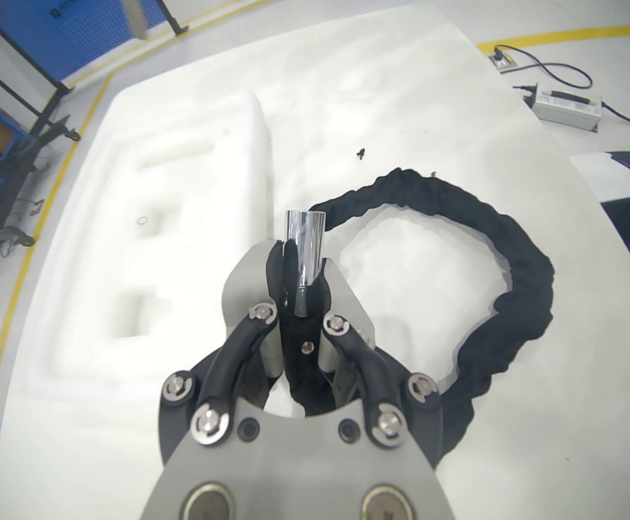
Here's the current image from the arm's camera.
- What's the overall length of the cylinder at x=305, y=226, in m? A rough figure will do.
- My estimate is 0.05m.
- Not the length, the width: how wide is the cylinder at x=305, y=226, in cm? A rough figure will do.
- Roughly 2cm.
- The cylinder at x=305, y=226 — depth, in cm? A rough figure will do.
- Roughly 11cm.
